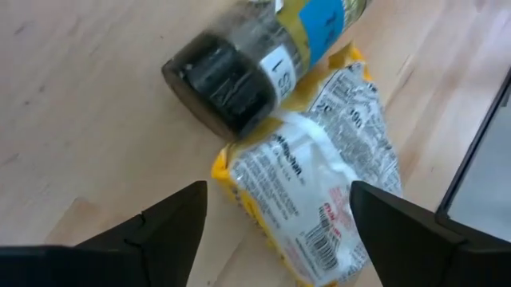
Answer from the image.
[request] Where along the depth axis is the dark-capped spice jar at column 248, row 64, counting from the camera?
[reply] 9.2 centimetres
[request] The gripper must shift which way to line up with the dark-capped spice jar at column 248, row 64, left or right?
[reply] left
